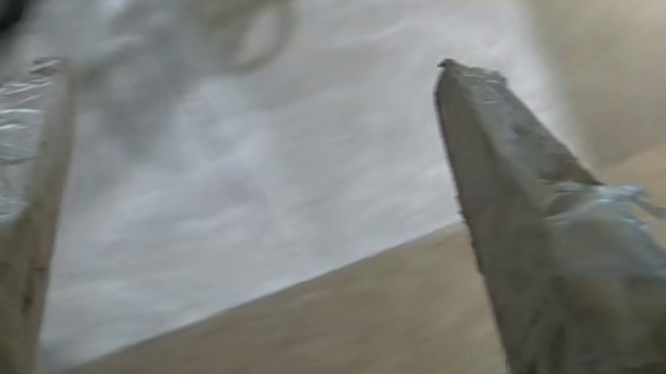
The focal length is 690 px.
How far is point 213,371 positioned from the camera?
778mm

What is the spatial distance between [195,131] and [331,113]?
0.466 feet

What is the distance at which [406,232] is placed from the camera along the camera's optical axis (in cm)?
77.9

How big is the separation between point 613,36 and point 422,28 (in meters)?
0.18

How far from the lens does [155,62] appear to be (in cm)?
66.7

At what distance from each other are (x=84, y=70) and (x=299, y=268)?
0.33 meters

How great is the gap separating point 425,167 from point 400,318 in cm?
15.6

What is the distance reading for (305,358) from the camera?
74.1 centimetres

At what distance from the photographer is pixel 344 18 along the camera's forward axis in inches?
25.97

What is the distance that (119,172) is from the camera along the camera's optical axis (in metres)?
0.72

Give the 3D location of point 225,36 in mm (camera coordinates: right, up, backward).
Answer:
(-107, 148, -658)

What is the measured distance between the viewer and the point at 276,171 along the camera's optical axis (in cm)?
73.2

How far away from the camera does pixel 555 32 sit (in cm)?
68.5

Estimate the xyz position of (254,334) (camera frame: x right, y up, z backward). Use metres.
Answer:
(-0.093, -0.168, -0.803)

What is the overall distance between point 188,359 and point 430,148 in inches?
14.55

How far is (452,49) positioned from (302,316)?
33.4 cm

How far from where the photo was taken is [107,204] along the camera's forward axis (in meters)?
0.74

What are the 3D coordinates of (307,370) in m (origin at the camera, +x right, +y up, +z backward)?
(-0.030, -0.185, -0.725)
